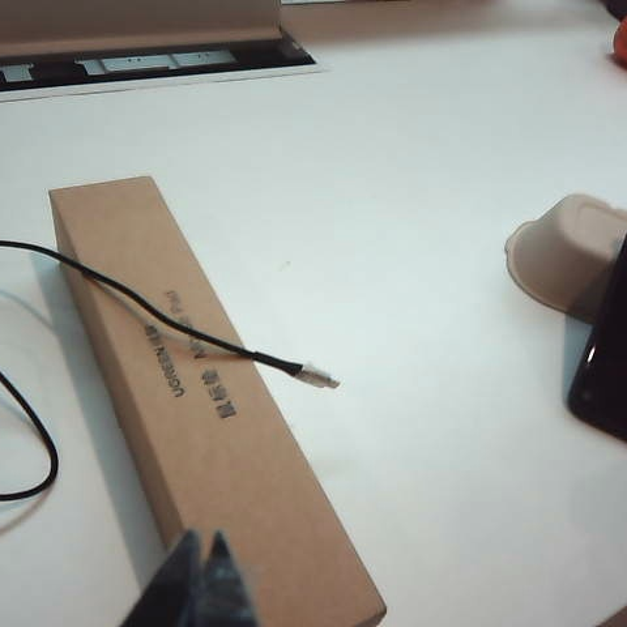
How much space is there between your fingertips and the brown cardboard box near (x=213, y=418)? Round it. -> 19 centimeters
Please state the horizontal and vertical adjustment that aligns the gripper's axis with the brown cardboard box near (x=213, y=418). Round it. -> 2 centimeters to the left, 10 centimeters down
